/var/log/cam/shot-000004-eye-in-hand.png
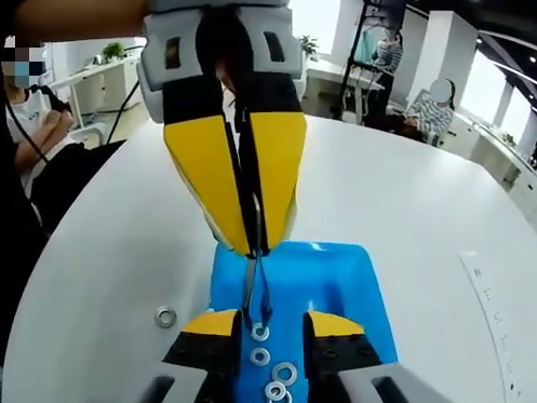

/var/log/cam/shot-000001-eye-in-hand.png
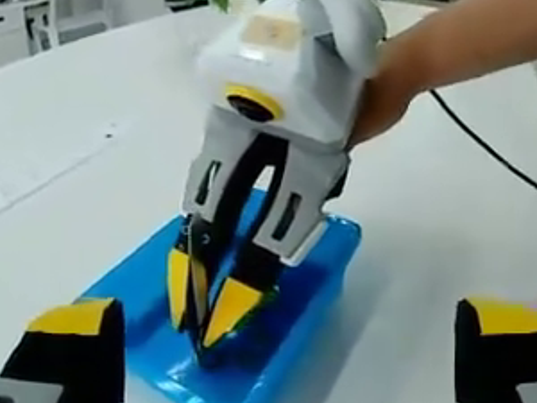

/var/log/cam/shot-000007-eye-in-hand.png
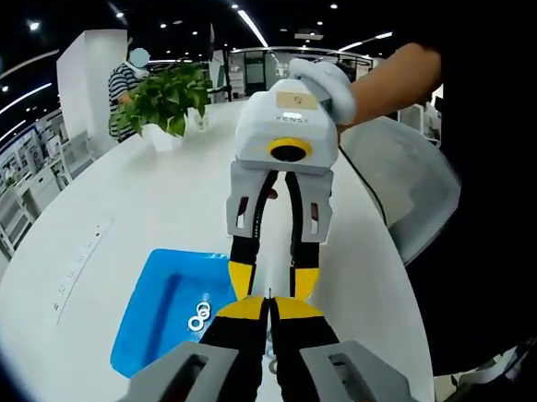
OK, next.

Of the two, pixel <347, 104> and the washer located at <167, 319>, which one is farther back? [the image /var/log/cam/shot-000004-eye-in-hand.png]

pixel <347, 104>

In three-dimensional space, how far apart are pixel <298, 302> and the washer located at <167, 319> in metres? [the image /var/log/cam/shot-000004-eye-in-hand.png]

about 0.12 m

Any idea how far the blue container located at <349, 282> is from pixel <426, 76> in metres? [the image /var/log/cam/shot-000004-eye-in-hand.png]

about 4.27 m

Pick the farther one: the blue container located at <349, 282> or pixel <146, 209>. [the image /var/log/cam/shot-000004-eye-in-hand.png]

pixel <146, 209>

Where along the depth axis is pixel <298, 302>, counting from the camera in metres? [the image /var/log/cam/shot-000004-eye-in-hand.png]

about 0.19 m

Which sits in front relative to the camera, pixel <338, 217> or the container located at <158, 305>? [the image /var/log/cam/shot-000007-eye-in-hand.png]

the container located at <158, 305>

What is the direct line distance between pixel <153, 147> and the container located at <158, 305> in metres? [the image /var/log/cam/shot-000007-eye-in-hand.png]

about 0.73 m

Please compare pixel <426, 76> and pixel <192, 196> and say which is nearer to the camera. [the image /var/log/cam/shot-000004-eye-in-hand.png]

pixel <192, 196>

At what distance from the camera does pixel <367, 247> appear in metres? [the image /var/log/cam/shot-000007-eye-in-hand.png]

about 0.27 m

